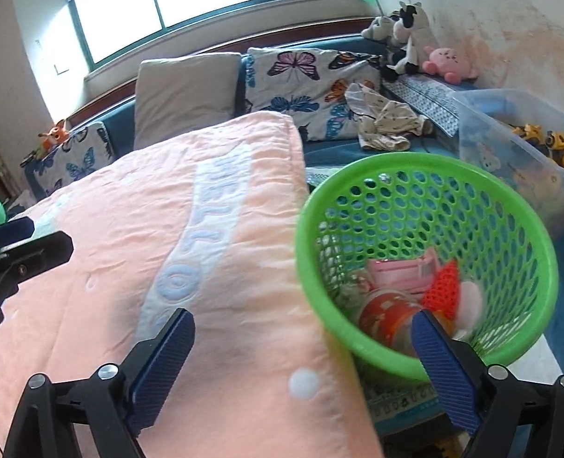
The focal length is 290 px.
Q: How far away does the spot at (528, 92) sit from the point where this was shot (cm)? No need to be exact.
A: 56
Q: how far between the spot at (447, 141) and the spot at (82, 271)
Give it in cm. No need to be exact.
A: 104
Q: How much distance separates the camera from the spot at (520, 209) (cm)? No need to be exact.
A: 24
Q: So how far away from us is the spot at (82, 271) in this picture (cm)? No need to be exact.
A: 33
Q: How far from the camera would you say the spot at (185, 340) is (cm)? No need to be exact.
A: 10
